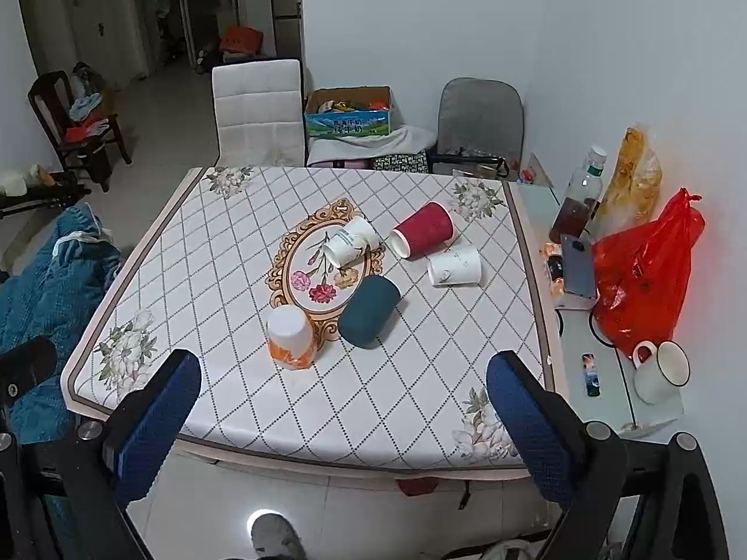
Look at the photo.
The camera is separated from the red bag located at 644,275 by 20 in.
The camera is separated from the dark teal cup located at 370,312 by 23 in.
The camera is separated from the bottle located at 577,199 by 27 in.
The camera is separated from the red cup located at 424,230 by 28 in.
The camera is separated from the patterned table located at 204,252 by 30 in.
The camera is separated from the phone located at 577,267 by 25 in.
